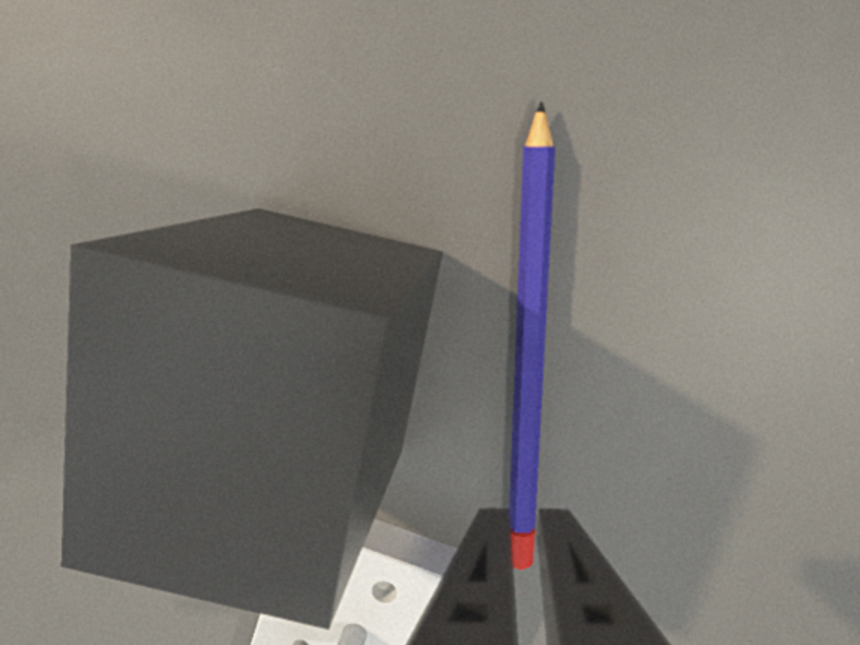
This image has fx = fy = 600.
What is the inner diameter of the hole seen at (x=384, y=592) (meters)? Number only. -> 0.007
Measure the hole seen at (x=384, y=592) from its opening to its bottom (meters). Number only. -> 0.005
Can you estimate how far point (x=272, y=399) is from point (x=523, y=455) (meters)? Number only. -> 0.079
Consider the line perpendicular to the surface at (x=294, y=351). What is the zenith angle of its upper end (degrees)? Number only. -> 0
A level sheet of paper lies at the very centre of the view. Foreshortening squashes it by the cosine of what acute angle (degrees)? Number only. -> 18
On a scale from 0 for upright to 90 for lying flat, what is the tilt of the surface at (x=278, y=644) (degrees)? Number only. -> 90
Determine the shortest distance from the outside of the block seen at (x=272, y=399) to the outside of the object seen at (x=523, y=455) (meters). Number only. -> 0.019
